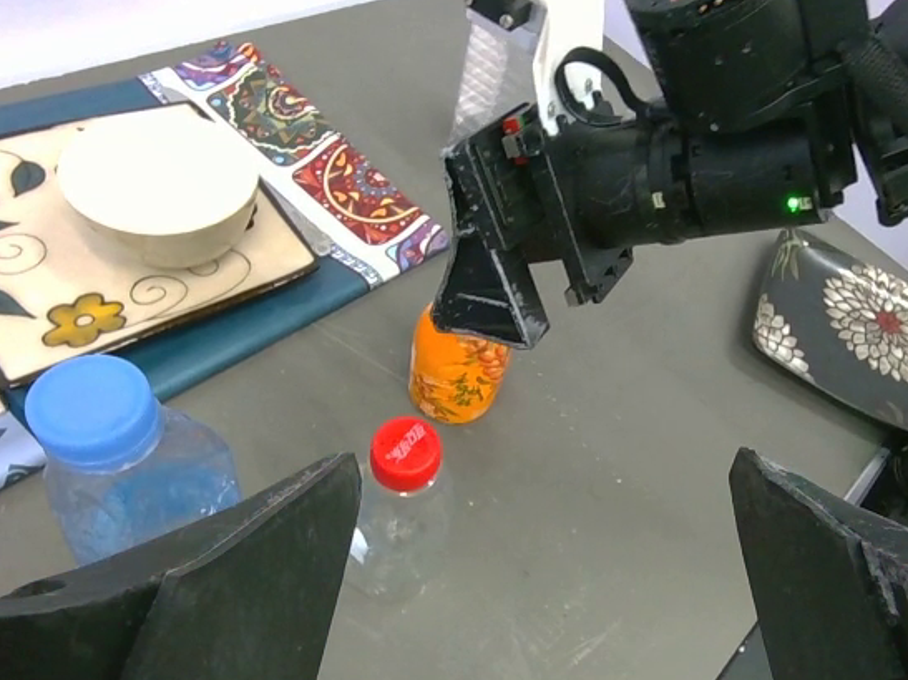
If a laser pointer held at the orange juice bottle @ (457, 370) put its dot on the blue cap @ (92, 408), in which direction across the image was it shining, left or right? Answer: left
Is this statement false or true: the orange juice bottle @ (457, 370) is not to the right of the blue cap @ (92, 408)? Answer: false
Is it correct to say that the blue cap @ (92, 408) sits farther from the camera than the orange juice bottle @ (457, 370)? Answer: no
